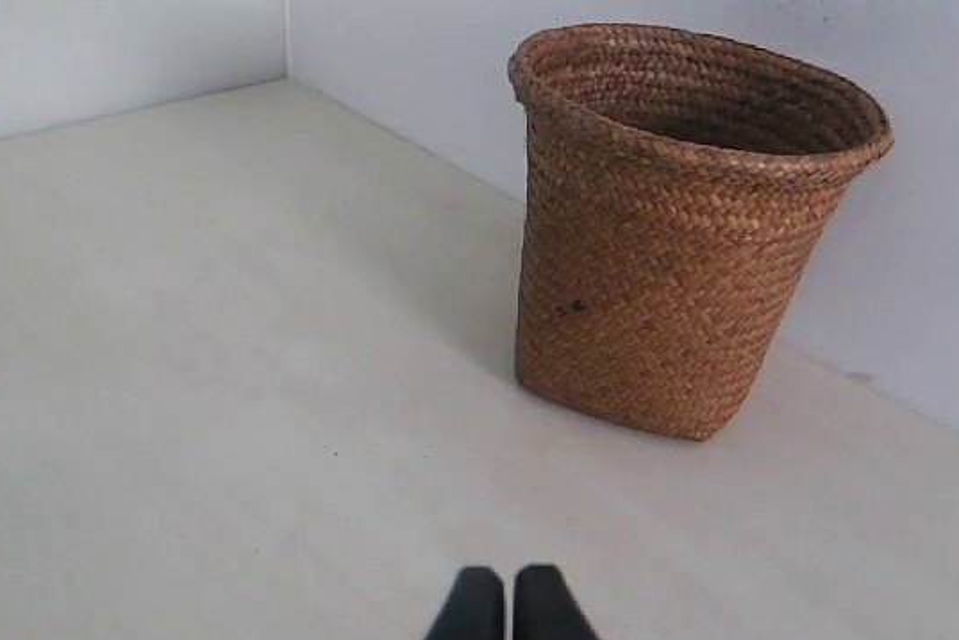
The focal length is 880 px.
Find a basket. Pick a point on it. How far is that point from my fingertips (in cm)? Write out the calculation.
Where the fingertips would meet: at (517, 626), depth: about 12.0 cm
Basket: at (684, 235), depth: about 53.9 cm
Ahead = object depth - fingertip depth = 53.9 - 12.0 = 41.9 cm
Right of the fingertips: about 10.1 cm
Down from the fingertips: about -12.8 cm
Total distance = sqrt(ahead^2 + right^2 + down^2) = sqrt(41.9^2 + 10.1^2 + (-12.8)^2) = 45.0 cm
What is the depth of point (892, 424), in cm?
70.6
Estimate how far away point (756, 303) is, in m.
0.583
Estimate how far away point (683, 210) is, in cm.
52.7
